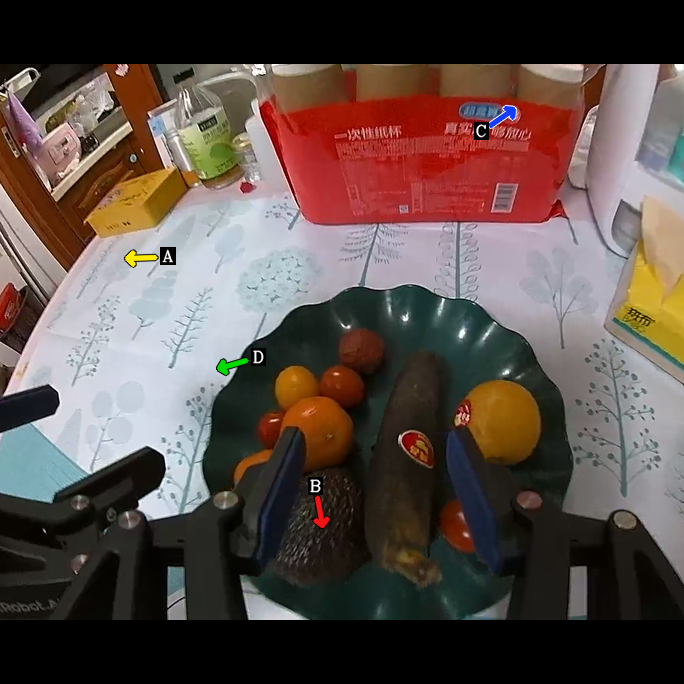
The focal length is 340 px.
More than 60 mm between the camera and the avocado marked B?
Yes.
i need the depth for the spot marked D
Around 284 mm.
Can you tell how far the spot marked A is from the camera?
Around 422 mm.
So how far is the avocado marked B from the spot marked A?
Around 462 mm.
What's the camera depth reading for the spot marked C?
Around 196 mm.
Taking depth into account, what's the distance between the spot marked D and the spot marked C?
Around 326 mm.
